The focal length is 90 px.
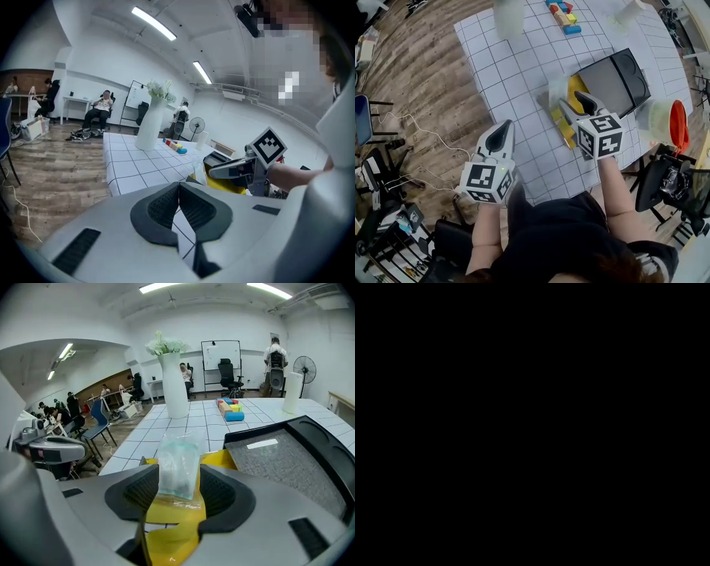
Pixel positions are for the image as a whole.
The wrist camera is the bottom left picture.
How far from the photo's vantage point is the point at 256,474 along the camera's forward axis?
0.291 feet

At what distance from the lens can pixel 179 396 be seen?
322 millimetres

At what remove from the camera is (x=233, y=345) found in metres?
1.99

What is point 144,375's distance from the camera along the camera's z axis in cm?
312.3

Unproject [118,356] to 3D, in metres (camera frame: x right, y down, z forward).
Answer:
(-2.297, -2.617, 2.733)

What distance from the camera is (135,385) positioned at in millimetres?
2869

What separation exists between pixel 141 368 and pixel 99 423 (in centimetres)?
263.0

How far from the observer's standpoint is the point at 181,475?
13.3 cm

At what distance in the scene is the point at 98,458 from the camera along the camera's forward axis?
124.1 cm

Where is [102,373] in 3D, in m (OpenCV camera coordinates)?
(-3.332, -2.216, 3.139)

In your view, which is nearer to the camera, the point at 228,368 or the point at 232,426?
the point at 232,426

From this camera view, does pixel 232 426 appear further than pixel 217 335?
No

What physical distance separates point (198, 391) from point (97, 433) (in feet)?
10.23

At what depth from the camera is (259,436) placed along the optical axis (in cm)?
13.6

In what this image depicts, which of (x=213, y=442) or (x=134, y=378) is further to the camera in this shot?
(x=134, y=378)

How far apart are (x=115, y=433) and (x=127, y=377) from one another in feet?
6.73

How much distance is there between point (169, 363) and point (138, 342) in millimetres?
3701
